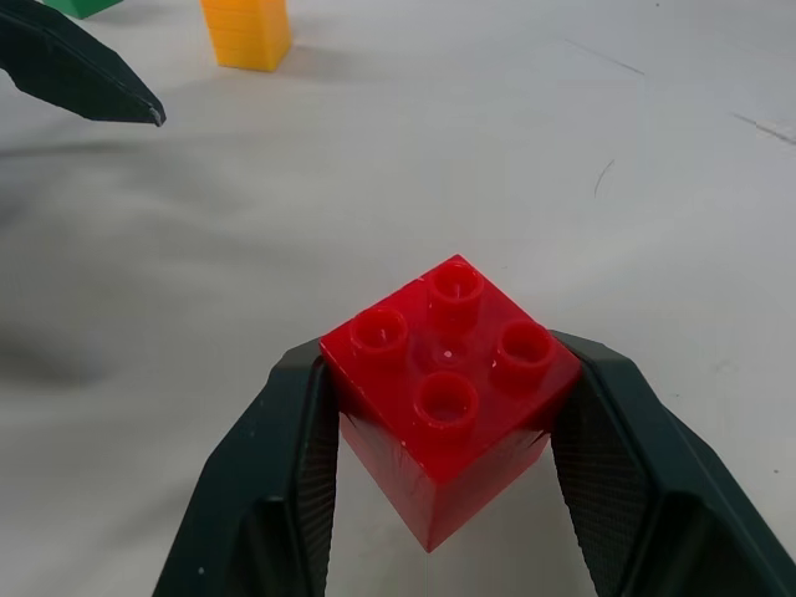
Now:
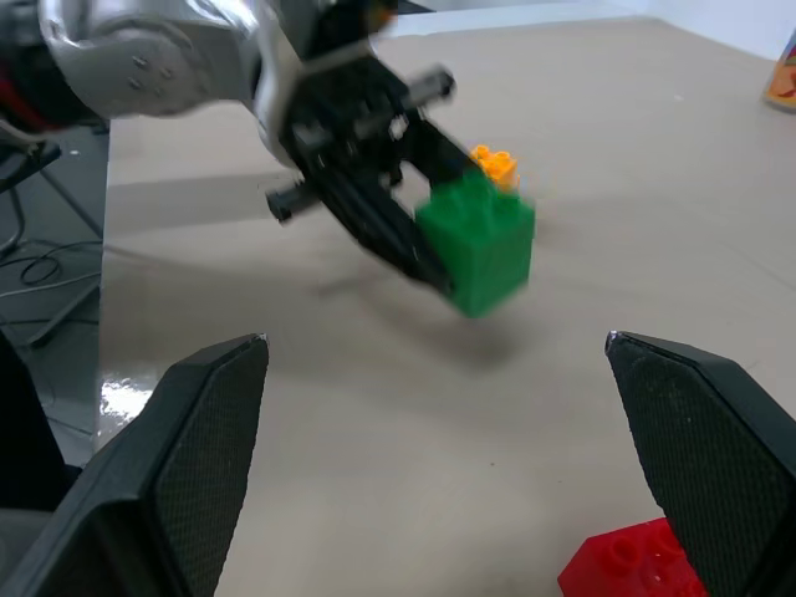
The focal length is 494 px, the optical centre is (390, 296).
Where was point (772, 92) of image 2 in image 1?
out of view
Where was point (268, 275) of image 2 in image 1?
out of view
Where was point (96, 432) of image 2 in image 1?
out of view
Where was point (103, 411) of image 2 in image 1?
out of view
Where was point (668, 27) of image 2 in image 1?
out of view
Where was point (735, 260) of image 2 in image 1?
[542, 55]
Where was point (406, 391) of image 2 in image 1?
[141, 325]
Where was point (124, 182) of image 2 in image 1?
out of view
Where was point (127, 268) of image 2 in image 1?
out of view
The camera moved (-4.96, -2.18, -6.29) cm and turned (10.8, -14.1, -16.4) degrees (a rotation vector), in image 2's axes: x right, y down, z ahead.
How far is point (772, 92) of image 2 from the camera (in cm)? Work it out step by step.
Same point in image 1: out of view, so can't triangulate
Estimated depth ~ 52.3 cm
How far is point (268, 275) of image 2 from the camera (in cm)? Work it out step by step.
Same point in image 1: out of view, so can't triangulate
Estimated depth ~ 29.2 cm
